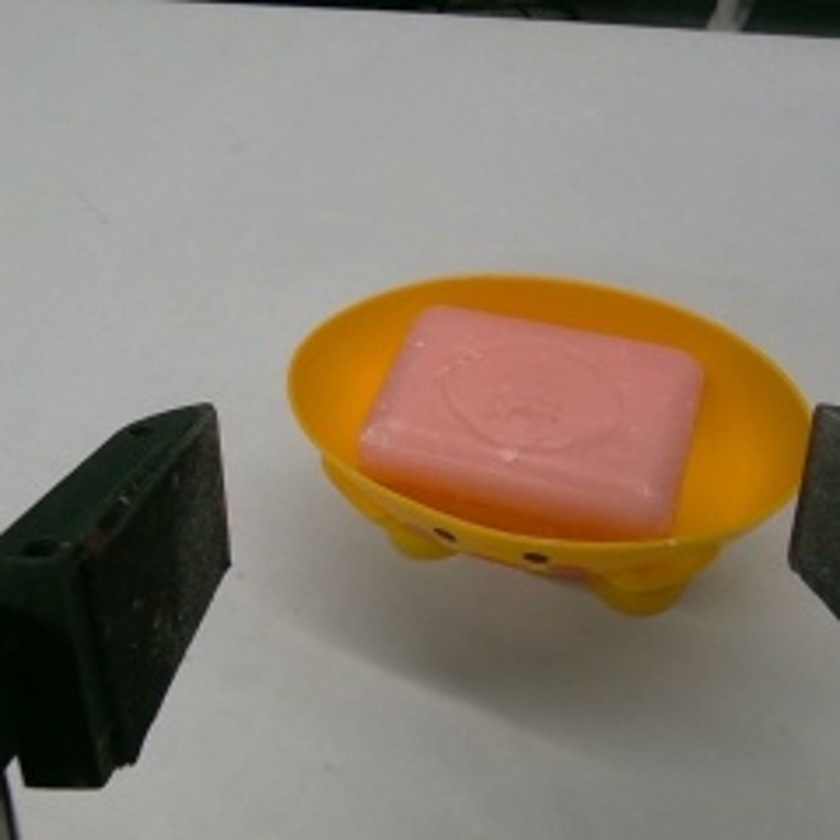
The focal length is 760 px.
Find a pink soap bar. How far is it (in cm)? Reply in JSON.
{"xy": [526, 428], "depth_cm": 17.6}
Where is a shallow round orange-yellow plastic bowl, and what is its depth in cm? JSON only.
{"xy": [743, 463], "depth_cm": 18.3}
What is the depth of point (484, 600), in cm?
21.3
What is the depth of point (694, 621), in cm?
20.1
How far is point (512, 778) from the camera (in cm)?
18.6
